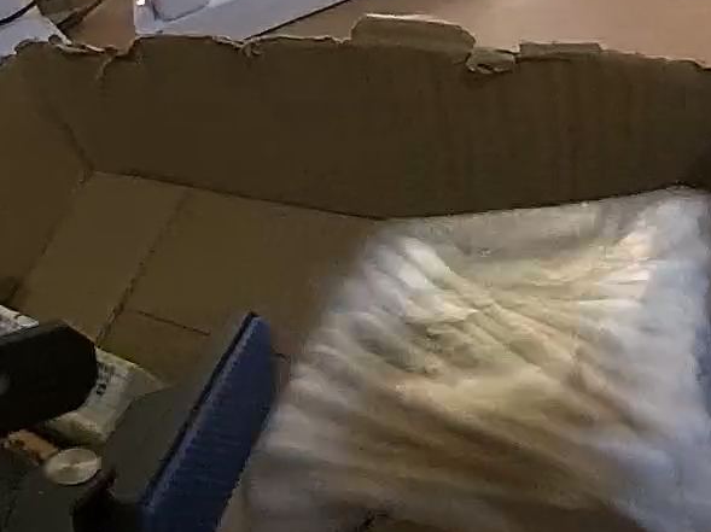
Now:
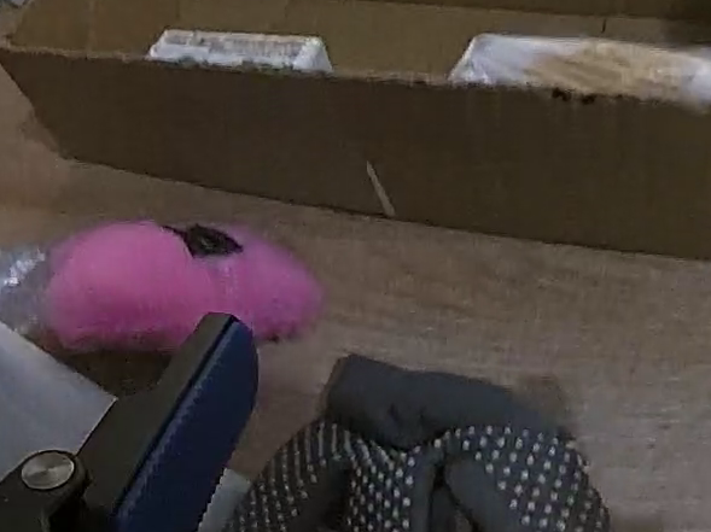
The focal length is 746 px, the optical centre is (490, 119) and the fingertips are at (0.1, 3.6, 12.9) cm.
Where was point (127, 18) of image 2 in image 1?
[2, 221]
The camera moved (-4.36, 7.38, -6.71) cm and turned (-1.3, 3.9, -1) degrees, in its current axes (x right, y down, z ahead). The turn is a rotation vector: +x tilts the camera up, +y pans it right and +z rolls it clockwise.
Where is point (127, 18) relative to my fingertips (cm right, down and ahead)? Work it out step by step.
In image 1: (2, 221)
Lens distortion: too large to triangulate
Depth by eye ≈ 29.1 cm
Right of the camera ≈ -15.6 cm
Down from the camera ≈ -4.3 cm
Offset = (right, down, depth) − fingertips = (-15.6, -4.3, 29.1) − (0.1, 3.6, 12.9) = (-15.7, -7.9, 16.2) cm
Would the fingertips close on that exact spot? no
